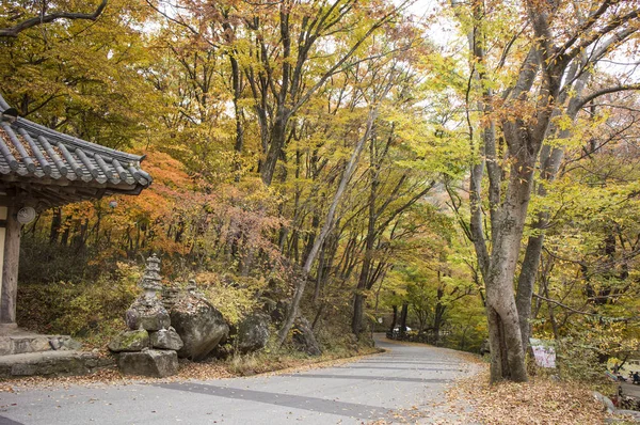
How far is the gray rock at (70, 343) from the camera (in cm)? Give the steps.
Edges: (60, 341), (81, 342)
Actual size ≈ 35.3 cm
Size in pixels = √((81 − 60)² + (342 − 341)²) = 21 px
Focal length ≈ 440 px
Distance from the camera = focal length × actual size / size in pixels = 440 × 35.3 / 21 = 739.6 cm
